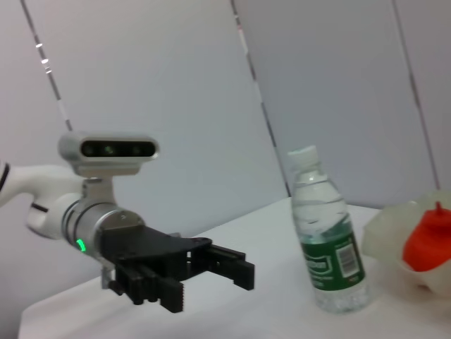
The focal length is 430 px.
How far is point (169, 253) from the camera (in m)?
0.35
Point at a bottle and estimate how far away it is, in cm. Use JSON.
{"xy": [328, 247], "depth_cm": 43.9}
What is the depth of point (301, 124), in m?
0.86
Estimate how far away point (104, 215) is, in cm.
40.6
